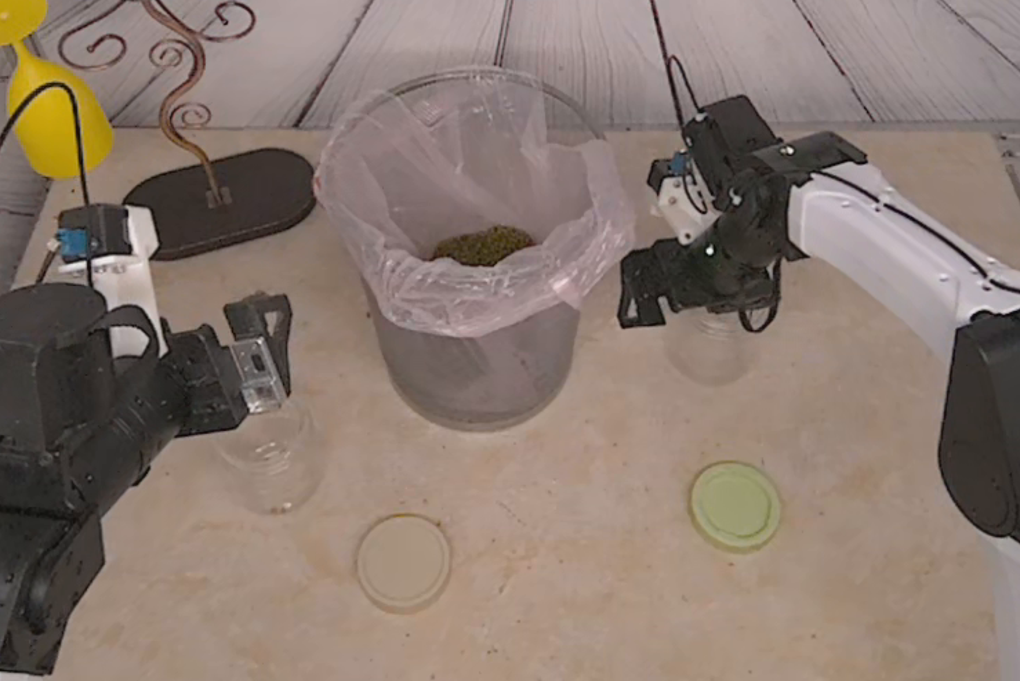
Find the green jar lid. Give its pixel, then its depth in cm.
(732, 502), 92.6 cm
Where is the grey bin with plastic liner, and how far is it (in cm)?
(416, 159), 93.2 cm
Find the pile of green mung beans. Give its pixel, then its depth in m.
(497, 241), 1.028 m
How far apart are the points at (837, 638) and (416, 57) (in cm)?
72.7
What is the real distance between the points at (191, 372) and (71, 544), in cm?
14.2
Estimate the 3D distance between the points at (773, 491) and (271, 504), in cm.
44.9
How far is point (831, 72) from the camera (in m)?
1.22
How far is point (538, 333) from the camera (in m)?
0.91
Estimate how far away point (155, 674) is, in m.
0.84
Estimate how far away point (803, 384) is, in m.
1.02
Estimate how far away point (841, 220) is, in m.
0.68
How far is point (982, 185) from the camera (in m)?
1.19
